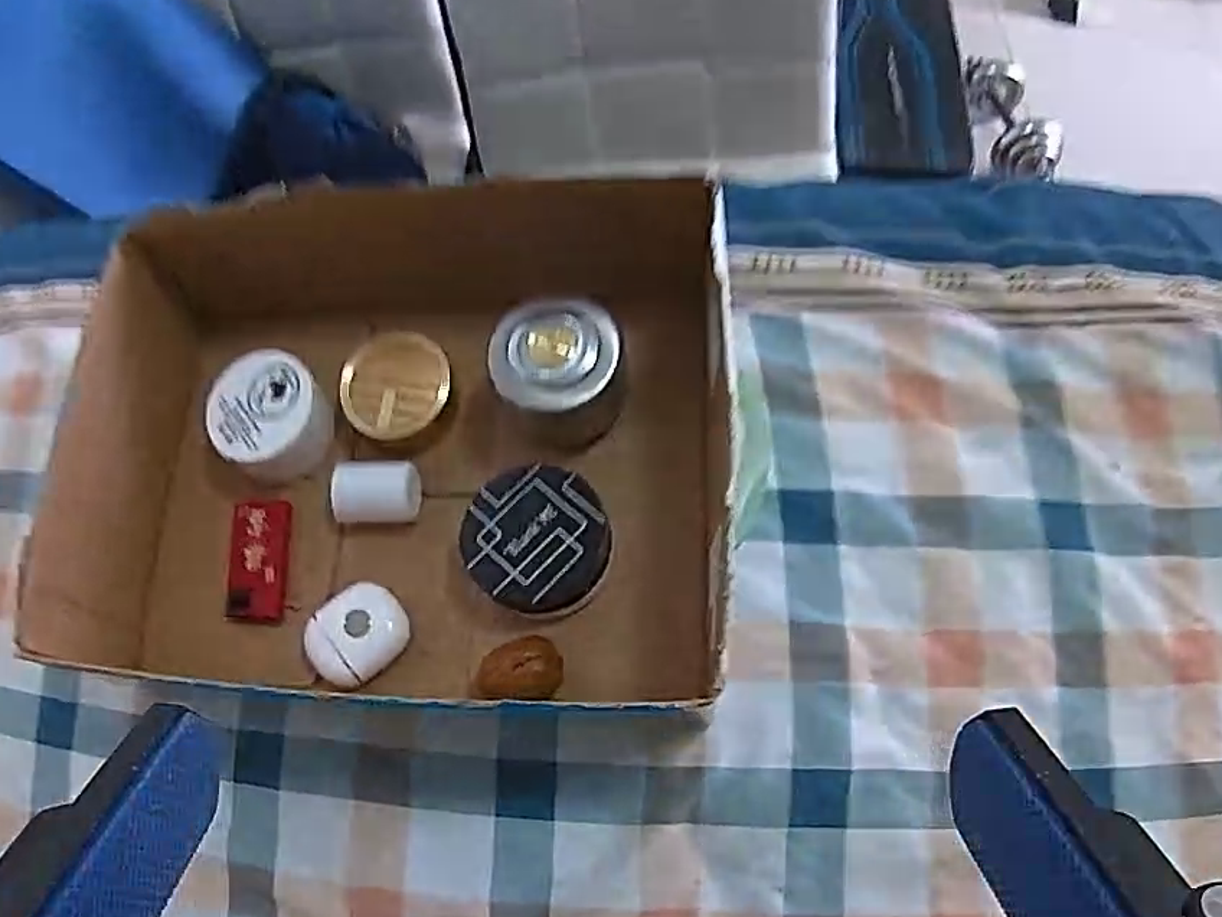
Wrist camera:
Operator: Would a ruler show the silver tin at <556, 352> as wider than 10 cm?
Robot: No.
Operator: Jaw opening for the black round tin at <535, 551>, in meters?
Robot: 0.078
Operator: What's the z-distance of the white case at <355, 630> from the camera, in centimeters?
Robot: 44.5
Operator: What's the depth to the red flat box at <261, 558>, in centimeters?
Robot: 47.2
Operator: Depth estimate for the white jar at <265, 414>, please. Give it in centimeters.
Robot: 47.4
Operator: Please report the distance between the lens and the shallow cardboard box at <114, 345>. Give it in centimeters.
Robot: 45.5
